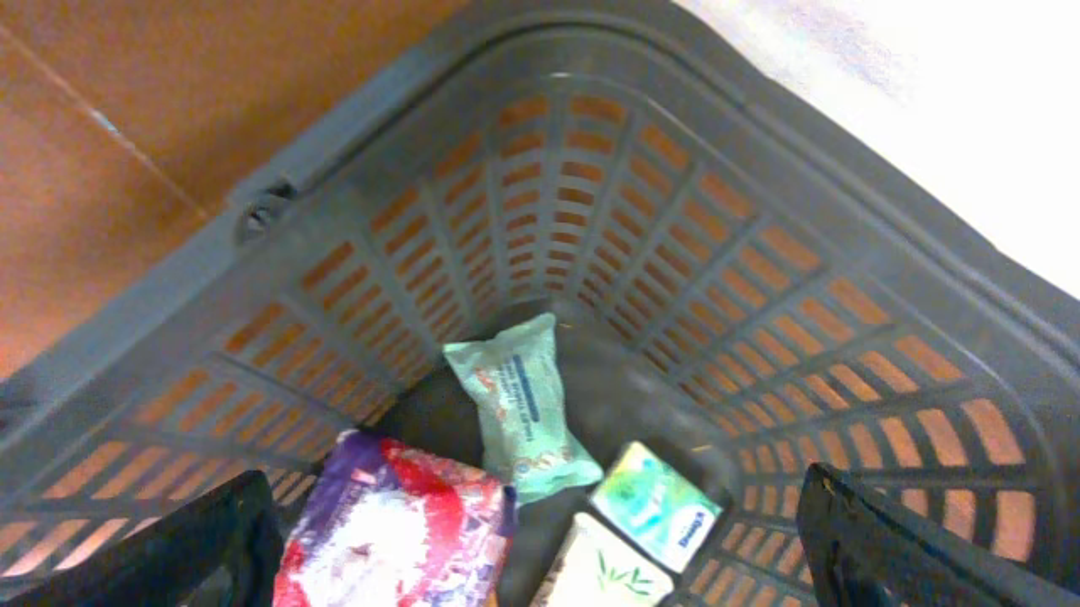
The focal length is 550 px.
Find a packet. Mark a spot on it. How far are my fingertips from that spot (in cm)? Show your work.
Where the fingertips would meet: at (537, 499), depth ≈ 9.5 cm
Packet: at (503, 368), depth ≈ 38.1 cm
Forward = object depth - fingertip depth = 38.1 - 9.5 = 28.6 cm
Right of the fingertips ≈ -2.7 cm
Down from the fingertips ≈ 1.0 cm
Total distance = √(forward² + right² + down²) = √(28.6² + (-2.7)² + 1.0²) = 28.7 cm
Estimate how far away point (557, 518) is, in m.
0.384
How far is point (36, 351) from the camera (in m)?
0.354
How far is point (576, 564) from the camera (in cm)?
36.0
